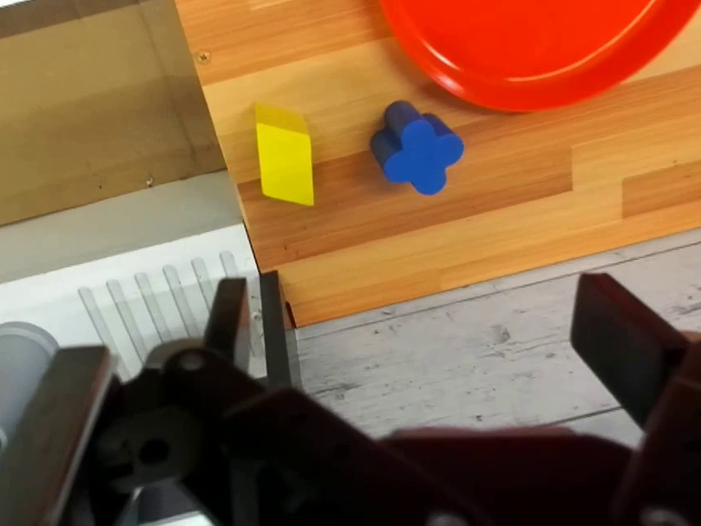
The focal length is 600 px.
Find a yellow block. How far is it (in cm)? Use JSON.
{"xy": [286, 160], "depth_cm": 30.3}
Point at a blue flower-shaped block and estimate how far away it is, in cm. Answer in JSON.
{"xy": [418, 149], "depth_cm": 30.8}
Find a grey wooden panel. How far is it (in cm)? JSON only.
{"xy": [460, 362], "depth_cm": 34.2}
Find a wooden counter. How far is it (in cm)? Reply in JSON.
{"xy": [509, 173], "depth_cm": 36.4}
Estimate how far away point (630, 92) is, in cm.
34.7
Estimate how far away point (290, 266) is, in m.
0.382
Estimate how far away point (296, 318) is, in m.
0.399
